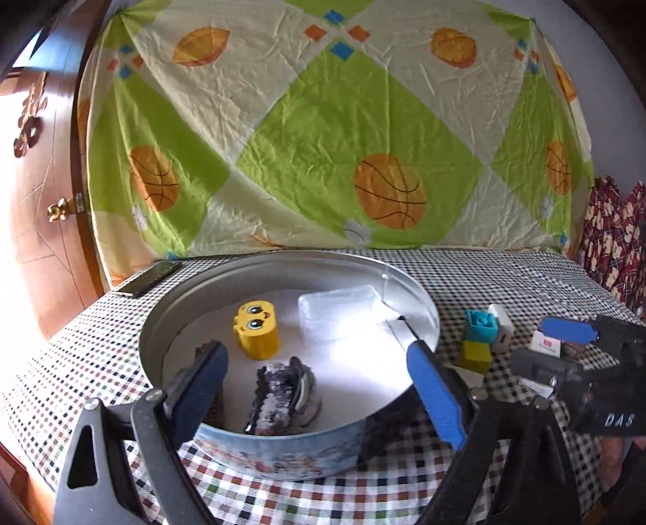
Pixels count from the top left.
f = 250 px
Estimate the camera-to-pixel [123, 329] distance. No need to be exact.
approximately 11 in

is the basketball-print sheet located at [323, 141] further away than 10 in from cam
yes

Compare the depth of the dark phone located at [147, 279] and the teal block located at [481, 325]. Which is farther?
the dark phone

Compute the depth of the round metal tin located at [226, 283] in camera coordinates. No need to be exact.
approximately 12 in

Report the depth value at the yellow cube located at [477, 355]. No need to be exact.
approximately 7 in

